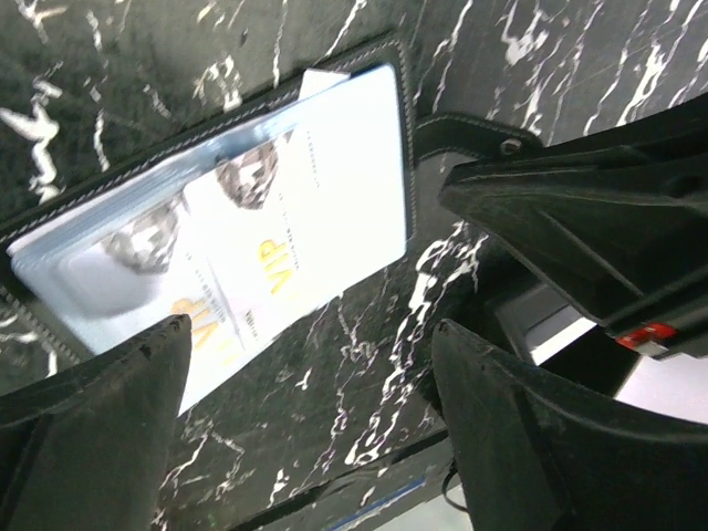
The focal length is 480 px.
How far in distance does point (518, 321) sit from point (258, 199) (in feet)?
0.62

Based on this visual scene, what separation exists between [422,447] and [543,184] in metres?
0.34

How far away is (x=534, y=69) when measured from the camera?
0.23 m

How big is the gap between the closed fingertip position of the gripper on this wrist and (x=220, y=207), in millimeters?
48

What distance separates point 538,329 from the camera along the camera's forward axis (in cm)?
29.1

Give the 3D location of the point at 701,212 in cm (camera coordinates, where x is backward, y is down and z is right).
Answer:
(-15.0, -1.6, 10.3)

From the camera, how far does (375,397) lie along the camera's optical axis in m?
0.33

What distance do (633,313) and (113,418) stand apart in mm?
174

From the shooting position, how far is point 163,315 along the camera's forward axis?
159 millimetres

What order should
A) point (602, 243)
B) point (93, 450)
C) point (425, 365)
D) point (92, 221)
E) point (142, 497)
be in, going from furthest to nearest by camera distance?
point (425, 365) → point (602, 243) → point (92, 221) → point (142, 497) → point (93, 450)

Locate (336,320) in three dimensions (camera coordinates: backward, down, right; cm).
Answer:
(-25.0, 2.9, -0.9)

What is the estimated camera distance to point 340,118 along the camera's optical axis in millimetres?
166

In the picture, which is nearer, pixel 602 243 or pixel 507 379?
pixel 507 379

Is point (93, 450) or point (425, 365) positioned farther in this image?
point (425, 365)

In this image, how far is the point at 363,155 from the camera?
181 millimetres

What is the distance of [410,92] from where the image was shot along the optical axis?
191 mm

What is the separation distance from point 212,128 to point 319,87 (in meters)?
0.04

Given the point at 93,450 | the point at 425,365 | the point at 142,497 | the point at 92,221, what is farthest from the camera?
the point at 425,365

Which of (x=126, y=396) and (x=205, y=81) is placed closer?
(x=126, y=396)

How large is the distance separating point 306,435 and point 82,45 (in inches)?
9.97

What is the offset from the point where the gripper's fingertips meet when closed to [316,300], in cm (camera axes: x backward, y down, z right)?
(-6.4, -0.4, -0.3)

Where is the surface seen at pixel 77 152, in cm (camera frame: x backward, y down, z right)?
(-13.0, -3.2, -7.9)

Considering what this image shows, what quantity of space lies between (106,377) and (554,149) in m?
0.16

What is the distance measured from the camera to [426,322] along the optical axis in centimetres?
30.9

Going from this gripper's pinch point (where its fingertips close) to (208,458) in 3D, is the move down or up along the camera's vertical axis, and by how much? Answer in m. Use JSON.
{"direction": "down", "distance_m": 0.087}

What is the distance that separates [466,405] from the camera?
12.4 centimetres

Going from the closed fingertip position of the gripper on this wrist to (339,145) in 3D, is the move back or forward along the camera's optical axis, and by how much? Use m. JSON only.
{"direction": "forward", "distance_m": 0.023}
